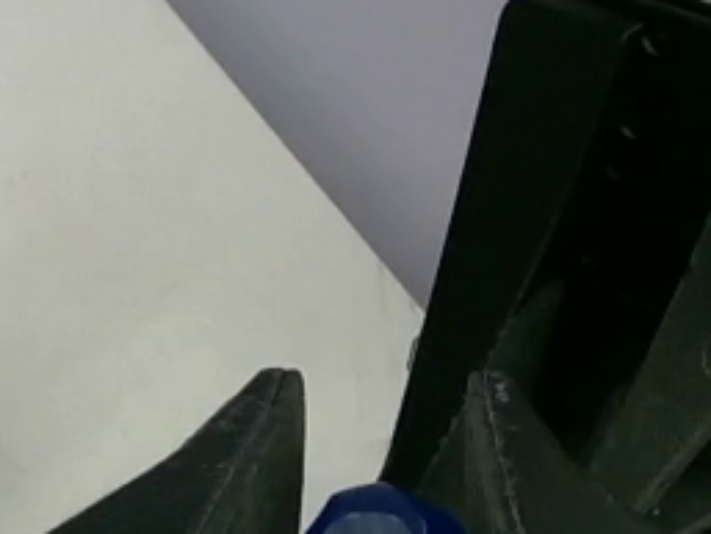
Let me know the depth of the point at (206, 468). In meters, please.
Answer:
0.107 m
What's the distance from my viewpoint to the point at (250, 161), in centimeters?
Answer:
74.5 cm
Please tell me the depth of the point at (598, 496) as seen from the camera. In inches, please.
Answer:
3.8 in
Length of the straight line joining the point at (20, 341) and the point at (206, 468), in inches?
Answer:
17.2 in
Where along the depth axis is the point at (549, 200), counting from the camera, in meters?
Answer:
0.171 m
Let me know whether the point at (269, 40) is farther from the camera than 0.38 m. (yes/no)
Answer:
yes
